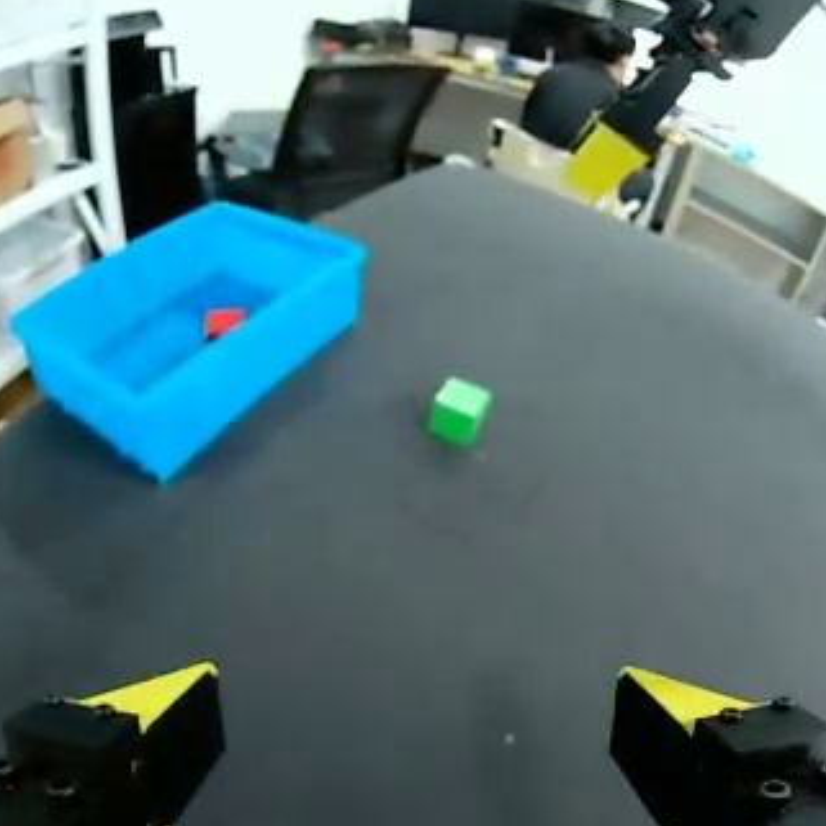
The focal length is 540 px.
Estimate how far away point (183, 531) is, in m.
0.291
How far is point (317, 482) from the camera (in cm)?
32.9
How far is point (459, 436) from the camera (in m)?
0.362
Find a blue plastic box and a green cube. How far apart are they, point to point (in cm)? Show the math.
Blue plastic box: pixel (122, 358), depth ≈ 37.3 cm
Green cube: pixel (459, 413), depth ≈ 35.0 cm
Offset across the image ≈ 26.2 cm
Depth offset = 37.3 - 35.0 = 2.3 cm
Straight-line distance = √(offset across the image² + depth offset²) = √(26.2² + 2.3²) = 26.3 cm
